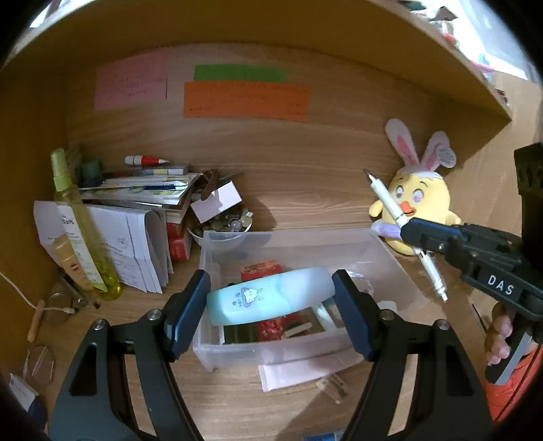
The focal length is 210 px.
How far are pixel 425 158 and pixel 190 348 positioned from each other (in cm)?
52.3

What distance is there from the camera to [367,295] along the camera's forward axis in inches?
3.45

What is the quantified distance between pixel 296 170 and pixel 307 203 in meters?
0.075

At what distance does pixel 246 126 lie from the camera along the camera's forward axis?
0.317 meters

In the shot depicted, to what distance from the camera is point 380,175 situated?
1.354 feet

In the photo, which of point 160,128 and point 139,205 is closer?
point 139,205

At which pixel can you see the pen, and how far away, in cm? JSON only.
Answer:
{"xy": [390, 204], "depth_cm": 15.7}

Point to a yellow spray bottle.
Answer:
(78, 224)

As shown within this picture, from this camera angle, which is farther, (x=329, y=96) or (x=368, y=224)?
(x=368, y=224)

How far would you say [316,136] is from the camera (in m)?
0.346

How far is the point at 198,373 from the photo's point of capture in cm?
17.2

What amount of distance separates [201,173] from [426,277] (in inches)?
18.36

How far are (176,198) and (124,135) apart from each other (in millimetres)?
192

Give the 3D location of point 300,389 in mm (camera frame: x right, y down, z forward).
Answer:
(32, 185, 167)

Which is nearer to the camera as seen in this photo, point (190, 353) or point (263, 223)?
point (190, 353)

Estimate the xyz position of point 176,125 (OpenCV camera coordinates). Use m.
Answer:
(-0.155, -0.153, 0.292)

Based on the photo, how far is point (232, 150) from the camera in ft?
1.101

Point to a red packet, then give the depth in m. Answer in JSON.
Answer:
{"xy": [261, 268], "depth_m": 0.283}

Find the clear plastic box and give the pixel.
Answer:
(380, 261)

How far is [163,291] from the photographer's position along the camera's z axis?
262mm

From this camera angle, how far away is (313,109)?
31.8cm
